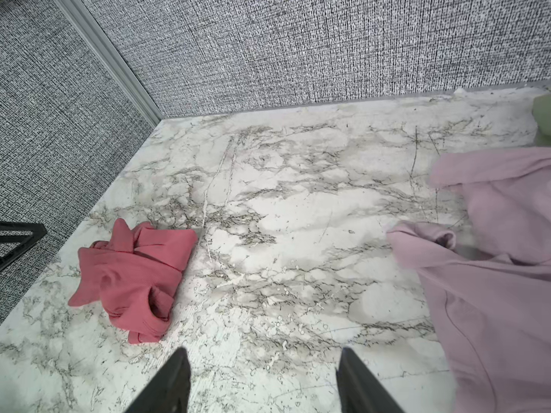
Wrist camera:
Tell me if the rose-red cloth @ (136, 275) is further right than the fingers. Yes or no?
no
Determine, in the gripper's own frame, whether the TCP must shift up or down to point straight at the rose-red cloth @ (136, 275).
down
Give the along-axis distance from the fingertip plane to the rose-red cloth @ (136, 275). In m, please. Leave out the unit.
0.254
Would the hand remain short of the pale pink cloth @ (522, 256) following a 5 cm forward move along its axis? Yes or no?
yes
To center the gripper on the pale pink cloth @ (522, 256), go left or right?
right
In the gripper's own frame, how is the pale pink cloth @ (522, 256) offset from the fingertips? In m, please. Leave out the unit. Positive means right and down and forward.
(0.232, 0.043, 0.124)
